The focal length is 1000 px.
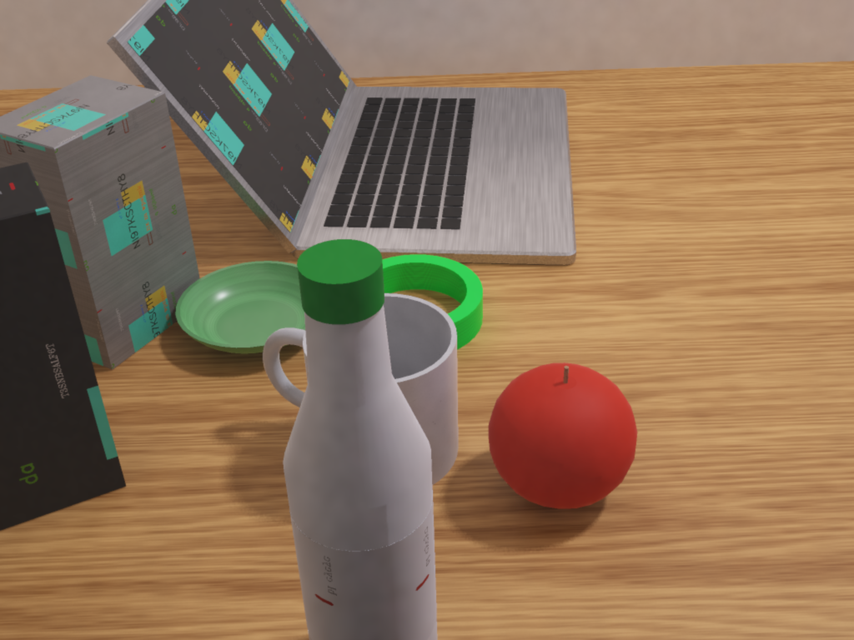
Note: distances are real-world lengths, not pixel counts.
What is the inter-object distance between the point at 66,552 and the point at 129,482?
5.8 centimetres

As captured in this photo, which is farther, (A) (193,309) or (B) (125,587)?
(A) (193,309)

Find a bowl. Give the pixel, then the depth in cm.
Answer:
(242, 306), 73.6 cm

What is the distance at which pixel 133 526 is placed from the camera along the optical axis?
22.24 inches

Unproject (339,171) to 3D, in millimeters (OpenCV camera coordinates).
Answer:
(-79, -133, 893)

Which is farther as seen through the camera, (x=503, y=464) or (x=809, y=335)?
(x=809, y=335)

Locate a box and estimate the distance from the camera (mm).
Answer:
[110,206], 639 mm

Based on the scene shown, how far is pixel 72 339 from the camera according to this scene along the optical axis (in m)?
0.525

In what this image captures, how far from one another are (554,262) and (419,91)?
34.4cm

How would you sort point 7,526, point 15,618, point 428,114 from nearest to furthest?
1. point 15,618
2. point 7,526
3. point 428,114

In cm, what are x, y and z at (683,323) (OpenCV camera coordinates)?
(18.2, 0.3, 71.0)

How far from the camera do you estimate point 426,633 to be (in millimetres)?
446

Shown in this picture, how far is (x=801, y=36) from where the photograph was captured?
1.088 meters

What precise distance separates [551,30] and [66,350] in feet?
2.362

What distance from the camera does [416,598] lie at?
42.6 cm

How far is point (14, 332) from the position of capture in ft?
1.663

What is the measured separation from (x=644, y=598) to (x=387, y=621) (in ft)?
0.521

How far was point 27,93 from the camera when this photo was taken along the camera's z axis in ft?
3.586

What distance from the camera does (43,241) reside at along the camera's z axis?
1.607ft
